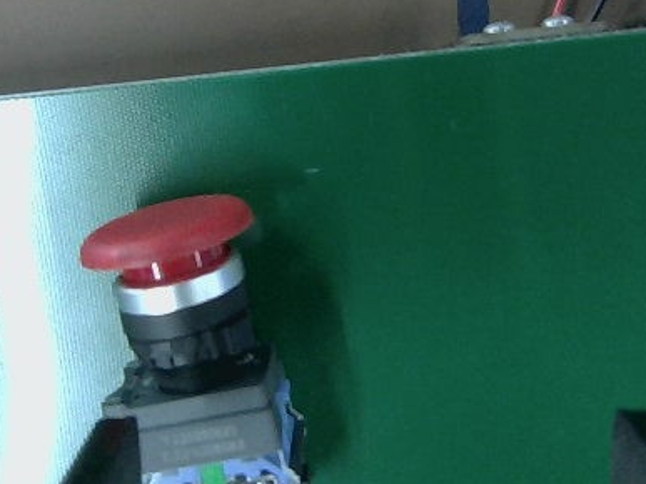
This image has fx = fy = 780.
Query: From the wrist camera view, how far is the red button at pixel (167, 242) from the fingertips?
a. 3.6 centimeters
b. 5.8 centimeters
Result: b
